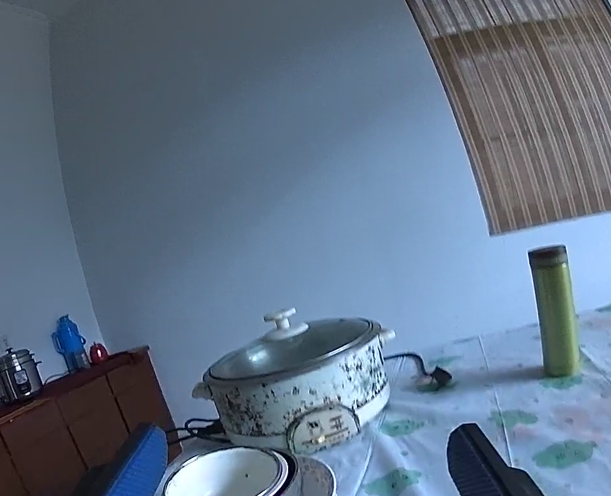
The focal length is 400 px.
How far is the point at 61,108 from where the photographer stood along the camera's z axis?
2.59 meters

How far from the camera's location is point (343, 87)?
6.268 feet

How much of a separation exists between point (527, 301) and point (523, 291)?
0.06 metres

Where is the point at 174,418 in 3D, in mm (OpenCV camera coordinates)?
(-899, 1130, 2395)

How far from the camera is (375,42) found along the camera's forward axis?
1844 millimetres

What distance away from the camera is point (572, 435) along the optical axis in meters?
0.32

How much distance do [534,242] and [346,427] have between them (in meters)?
1.61

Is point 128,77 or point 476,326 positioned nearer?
point 476,326

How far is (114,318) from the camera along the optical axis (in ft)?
8.22

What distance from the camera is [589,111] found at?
1.54 meters

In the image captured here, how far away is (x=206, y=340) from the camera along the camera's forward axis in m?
2.25

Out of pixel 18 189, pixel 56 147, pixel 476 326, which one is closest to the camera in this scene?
pixel 476 326

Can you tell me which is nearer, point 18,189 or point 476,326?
point 476,326

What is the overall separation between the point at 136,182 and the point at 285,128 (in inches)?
40.95

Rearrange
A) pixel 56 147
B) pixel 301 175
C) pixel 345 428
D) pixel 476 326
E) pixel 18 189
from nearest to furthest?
pixel 345 428
pixel 476 326
pixel 301 175
pixel 18 189
pixel 56 147

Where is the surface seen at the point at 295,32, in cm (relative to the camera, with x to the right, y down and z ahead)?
(-5.4, -121.3, 197.0)

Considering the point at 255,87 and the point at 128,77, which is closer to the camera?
the point at 255,87

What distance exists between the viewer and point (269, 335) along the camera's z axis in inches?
23.53

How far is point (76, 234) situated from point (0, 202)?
0.68m

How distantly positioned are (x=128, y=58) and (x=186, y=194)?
3.843 feet

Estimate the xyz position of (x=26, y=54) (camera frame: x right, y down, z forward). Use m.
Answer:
(-2.240, -1.732, 2.373)

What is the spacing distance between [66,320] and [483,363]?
2.51 meters

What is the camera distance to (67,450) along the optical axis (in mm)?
1582
